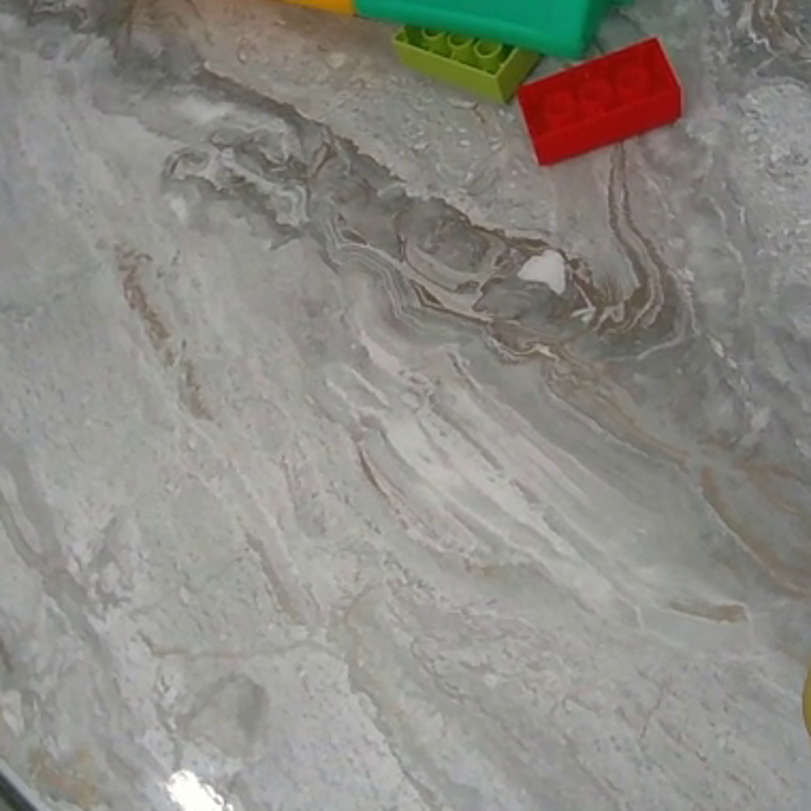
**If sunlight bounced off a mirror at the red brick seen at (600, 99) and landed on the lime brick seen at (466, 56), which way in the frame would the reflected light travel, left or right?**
Left

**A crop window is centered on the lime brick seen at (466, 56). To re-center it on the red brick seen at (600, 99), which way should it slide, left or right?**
Right

